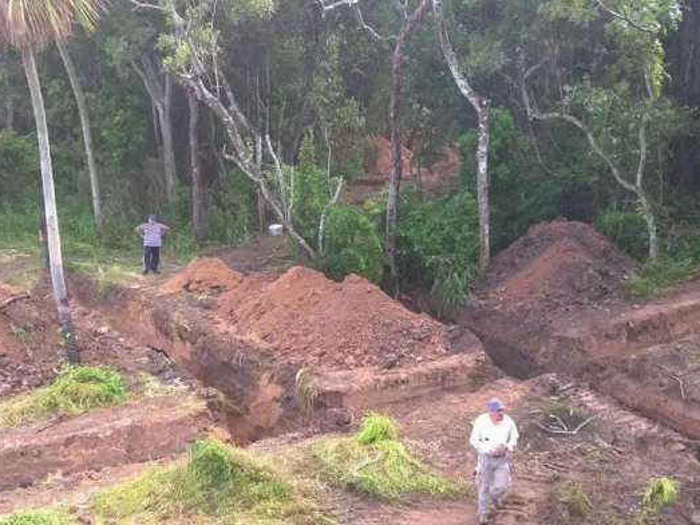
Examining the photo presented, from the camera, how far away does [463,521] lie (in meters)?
7.48

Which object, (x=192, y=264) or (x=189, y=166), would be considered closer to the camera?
(x=192, y=264)

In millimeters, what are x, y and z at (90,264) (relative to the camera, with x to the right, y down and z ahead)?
(-5273, 41, 16507)

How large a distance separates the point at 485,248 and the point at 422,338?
141 inches

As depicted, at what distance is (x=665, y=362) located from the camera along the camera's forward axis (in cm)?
1075

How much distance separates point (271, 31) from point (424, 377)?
8961 millimetres

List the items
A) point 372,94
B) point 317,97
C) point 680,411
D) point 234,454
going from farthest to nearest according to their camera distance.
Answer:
1. point 372,94
2. point 317,97
3. point 680,411
4. point 234,454

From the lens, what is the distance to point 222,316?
13.3 m

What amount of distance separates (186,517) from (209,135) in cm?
1328

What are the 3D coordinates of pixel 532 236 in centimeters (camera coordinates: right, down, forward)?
(342, -49, 1488)

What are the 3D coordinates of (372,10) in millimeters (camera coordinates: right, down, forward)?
(557, -6142, 19463)

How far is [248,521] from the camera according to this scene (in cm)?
734

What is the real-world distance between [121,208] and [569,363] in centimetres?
1193

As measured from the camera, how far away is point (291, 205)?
14.4 m

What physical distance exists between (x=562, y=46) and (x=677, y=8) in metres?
2.34

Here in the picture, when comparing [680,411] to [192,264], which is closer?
[680,411]

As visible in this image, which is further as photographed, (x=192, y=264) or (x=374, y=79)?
(x=374, y=79)

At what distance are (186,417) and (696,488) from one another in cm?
595

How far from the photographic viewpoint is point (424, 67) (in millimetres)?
16947

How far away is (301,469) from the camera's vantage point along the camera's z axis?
8349mm

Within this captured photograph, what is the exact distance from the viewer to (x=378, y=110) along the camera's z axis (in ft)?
68.0

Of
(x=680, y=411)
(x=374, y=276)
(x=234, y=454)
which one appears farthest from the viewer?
(x=374, y=276)

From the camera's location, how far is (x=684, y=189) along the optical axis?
16.3m
